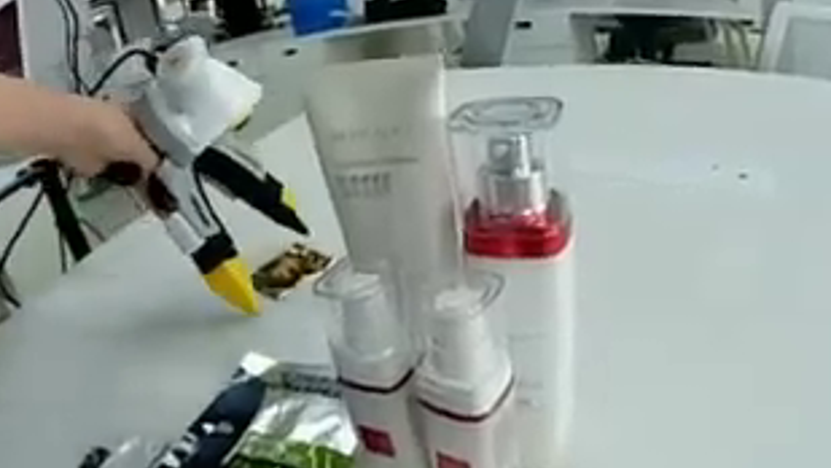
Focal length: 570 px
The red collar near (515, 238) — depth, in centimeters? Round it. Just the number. 19
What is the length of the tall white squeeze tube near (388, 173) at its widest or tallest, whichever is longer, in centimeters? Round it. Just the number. 9
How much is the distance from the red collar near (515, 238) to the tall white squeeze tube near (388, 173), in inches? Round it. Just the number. 2
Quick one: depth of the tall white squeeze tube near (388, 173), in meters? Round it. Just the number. 0.21
